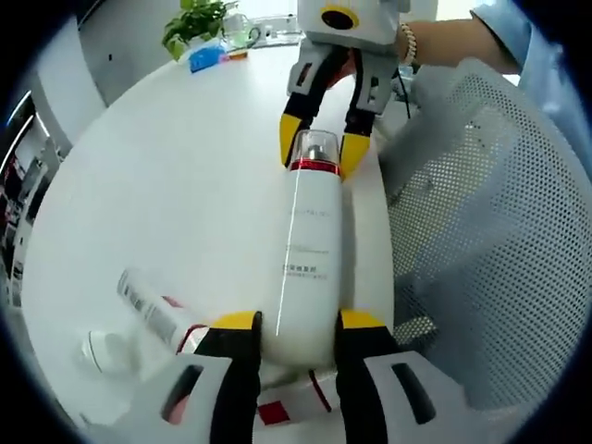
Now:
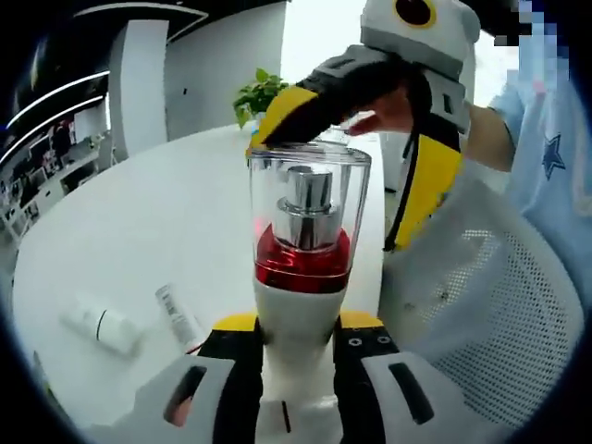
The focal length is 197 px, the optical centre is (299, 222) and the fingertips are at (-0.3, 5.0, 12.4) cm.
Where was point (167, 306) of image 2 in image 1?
[133, 301]
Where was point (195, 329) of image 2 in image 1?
[172, 316]
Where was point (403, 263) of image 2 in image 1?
[399, 151]
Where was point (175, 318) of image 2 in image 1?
[146, 313]
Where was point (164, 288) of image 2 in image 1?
[123, 276]
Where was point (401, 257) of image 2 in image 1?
[396, 144]
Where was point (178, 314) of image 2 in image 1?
[146, 305]
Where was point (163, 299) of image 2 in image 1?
[125, 294]
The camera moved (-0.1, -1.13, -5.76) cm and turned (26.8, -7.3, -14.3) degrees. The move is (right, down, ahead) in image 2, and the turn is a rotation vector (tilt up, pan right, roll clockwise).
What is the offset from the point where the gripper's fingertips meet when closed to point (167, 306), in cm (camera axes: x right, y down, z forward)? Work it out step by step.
In image 1: (133, 301)
Lens distortion: too large to triangulate
Depth: about 13.9 cm
Right of the camera: about -12.1 cm
Down from the camera: about 7.8 cm
From the fingertips = (right, down, depth) - fingertips = (-12.1, 7.8, 13.9) - (-0.3, 5.0, 12.4) = (-11.8, 2.8, 1.5) cm
Between the fingers? no
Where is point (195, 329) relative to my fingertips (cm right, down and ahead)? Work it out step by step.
In image 1: (172, 316)
Lens distortion: too large to triangulate
Depth: about 13.1 cm
Right of the camera: about -8.8 cm
Down from the camera: about 9.1 cm
From the fingertips = (right, down, depth) - fingertips = (-8.8, 9.1, 13.1) - (-0.3, 5.0, 12.4) = (-8.5, 4.1, 0.7) cm
Between the fingers? no
